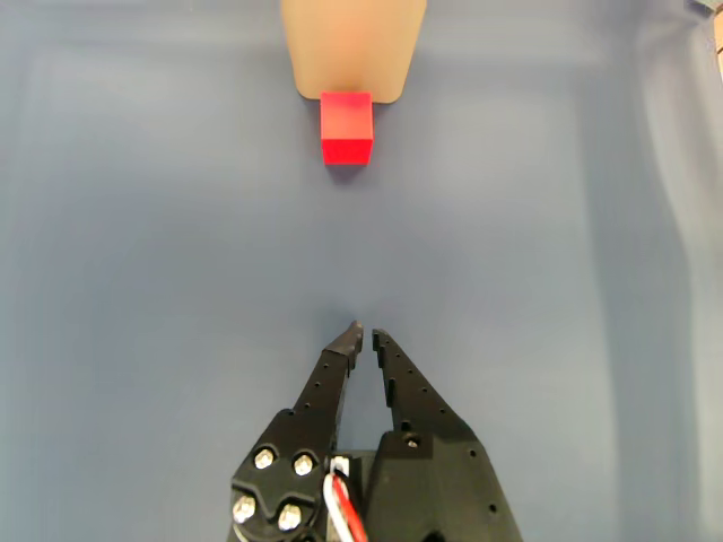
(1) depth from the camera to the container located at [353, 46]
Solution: Looks like 6.1 inches.
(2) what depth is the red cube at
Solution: Roughly 6.4 inches from the viewpoint.
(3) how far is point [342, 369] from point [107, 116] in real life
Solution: Straight line: 9.0 inches.
